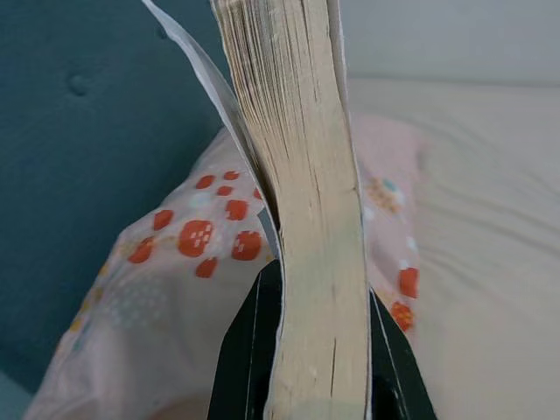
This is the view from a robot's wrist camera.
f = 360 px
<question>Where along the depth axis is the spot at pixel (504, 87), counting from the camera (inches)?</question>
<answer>36.2 inches.</answer>
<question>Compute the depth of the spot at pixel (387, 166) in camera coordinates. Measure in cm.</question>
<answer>Roughly 52.8 centimetres.</answer>
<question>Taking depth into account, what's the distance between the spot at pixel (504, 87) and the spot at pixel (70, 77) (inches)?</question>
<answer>Close to 38.4 inches.</answer>
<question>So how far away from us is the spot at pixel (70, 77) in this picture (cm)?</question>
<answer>That's 39.4 centimetres.</answer>
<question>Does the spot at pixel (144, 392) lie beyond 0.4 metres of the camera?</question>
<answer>no</answer>
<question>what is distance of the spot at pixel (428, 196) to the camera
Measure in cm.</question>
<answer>Maybe 61.5 centimetres.</answer>
